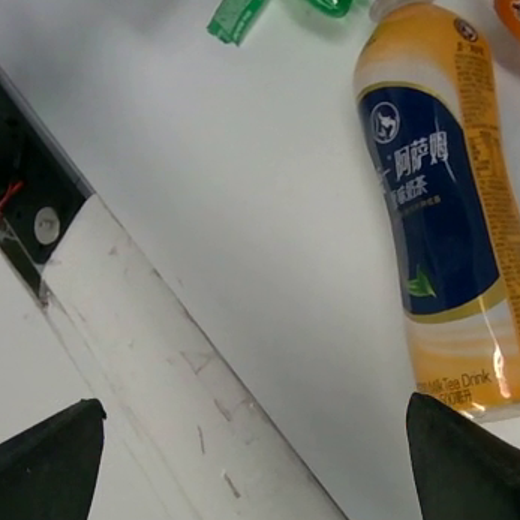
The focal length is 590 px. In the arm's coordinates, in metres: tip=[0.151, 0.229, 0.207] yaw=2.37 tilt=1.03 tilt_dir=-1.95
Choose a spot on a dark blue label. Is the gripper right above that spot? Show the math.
Dark blue label: at (414, 135)
Where the gripper would land: (421, 383)
Error right in the image ≈ 0.001 m
Error up in the image ≈ 0.106 m
Image right, in the arm's axes = (cos(yaw), sin(yaw)) = (cos(2.37), sin(2.37)) = (-0.717, 0.697)
Image up, in the arm's axes = (-sin(yaw), cos(yaw)) = (-0.697, -0.717)
Move = error right * image right + error up * image up = 0.001 * (-0.717, 0.697) + 0.106 * (-0.697, -0.717) = (-0.075, -0.075) m
Target = tip + move = (0.151, 0.229) + (-0.075, -0.075) = (0.076, 0.154) m
Distance to move = sqrt((-0.075)^2 + (-0.075)^2) = 0.106 m
Lined up (within 0.02 m)? 0.106 >= 0.02, so no
